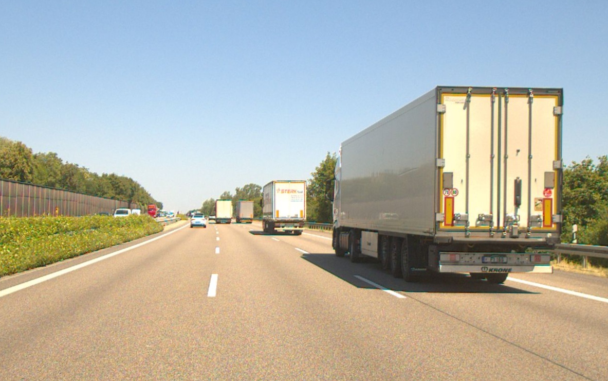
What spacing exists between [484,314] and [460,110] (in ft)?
13.8

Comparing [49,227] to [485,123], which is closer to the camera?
[485,123]

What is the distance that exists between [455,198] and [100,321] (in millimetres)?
7152

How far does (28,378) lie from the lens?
25.1ft

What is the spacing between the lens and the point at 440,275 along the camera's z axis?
18.3 meters

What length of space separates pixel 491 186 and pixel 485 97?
5.27 feet

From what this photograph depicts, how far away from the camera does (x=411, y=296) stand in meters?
16.2

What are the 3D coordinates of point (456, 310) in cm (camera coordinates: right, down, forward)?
(252, 190, 1387)

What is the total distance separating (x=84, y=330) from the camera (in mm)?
10915

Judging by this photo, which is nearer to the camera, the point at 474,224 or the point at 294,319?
the point at 294,319

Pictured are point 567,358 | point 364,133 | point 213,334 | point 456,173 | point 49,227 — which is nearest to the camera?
point 567,358

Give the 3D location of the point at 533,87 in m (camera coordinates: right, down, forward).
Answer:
(4.38, -1.87, 16.13)

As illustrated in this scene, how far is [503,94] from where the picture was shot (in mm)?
16028

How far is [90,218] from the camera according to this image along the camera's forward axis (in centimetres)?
4302

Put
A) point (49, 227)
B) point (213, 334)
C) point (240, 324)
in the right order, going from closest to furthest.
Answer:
point (213, 334) → point (240, 324) → point (49, 227)

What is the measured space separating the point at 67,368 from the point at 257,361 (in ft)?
6.42

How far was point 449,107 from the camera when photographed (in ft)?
52.8

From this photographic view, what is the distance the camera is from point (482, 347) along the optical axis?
389 inches

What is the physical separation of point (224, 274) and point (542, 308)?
9.67 meters

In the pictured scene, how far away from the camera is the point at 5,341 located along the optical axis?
9893 mm

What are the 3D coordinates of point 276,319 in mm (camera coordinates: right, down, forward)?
(-418, 1833, 12350)

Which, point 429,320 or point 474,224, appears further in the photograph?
point 474,224

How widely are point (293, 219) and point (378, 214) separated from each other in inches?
1556
